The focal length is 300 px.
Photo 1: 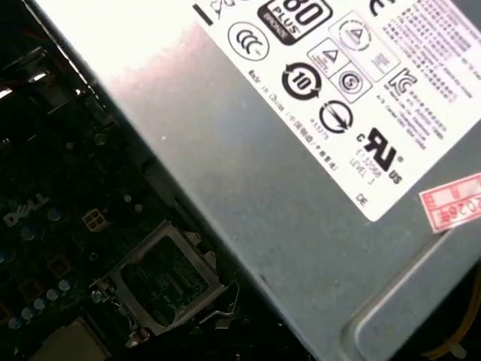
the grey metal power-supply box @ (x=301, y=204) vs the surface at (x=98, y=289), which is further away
the surface at (x=98, y=289)
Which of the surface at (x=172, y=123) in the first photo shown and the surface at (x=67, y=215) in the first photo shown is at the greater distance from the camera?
the surface at (x=67, y=215) in the first photo shown
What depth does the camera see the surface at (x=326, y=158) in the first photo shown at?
1.9 inches
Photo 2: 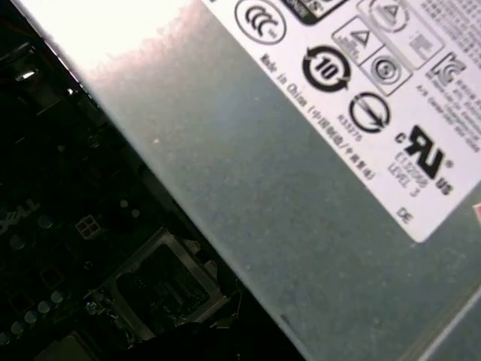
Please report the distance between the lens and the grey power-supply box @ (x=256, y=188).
1.4 inches
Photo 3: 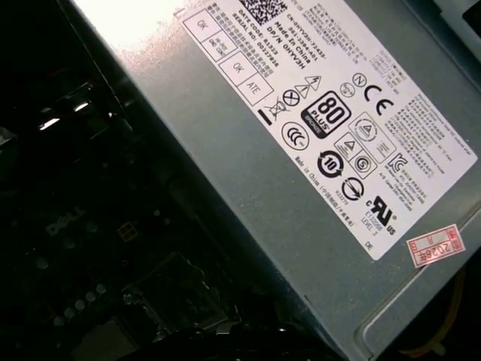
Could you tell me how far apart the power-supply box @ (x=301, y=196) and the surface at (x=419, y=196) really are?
1.2 inches
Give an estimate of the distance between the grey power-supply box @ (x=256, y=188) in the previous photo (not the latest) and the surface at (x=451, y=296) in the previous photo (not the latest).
1.1 inches
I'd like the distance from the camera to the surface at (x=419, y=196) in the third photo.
3.0 inches
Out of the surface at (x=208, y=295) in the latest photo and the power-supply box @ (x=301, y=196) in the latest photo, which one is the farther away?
the surface at (x=208, y=295) in the latest photo
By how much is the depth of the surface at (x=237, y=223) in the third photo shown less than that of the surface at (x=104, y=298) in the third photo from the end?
3.7 inches
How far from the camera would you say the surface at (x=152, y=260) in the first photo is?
6.9 inches
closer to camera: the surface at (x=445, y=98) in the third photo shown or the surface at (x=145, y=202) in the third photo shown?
the surface at (x=445, y=98) in the third photo shown
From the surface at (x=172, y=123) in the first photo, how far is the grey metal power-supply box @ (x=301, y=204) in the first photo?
0.9 inches
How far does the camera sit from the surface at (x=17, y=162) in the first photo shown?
7.0 inches
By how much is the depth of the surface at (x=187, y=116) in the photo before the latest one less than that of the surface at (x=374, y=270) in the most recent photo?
1.3 inches
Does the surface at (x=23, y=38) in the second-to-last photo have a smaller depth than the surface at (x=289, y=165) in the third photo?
no
